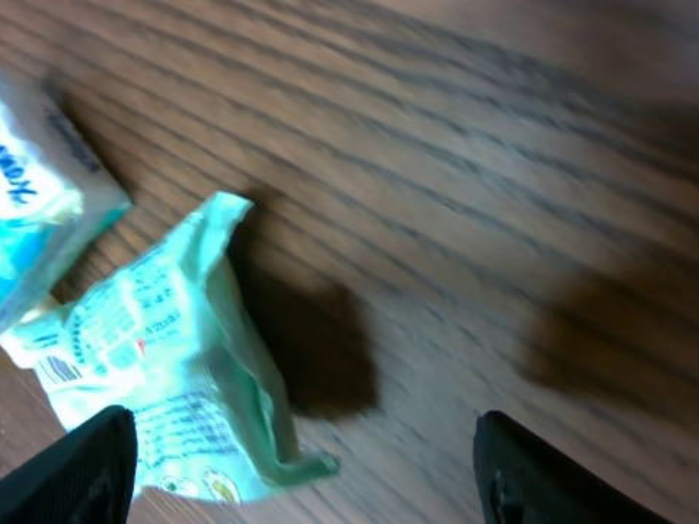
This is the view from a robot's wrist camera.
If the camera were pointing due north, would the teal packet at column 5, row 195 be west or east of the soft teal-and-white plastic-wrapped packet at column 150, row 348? West
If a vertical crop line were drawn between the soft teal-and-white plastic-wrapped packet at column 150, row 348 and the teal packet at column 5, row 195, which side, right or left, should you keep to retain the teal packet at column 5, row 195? Left
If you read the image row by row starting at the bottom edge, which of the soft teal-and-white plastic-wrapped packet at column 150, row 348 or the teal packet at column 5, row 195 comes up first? The soft teal-and-white plastic-wrapped packet
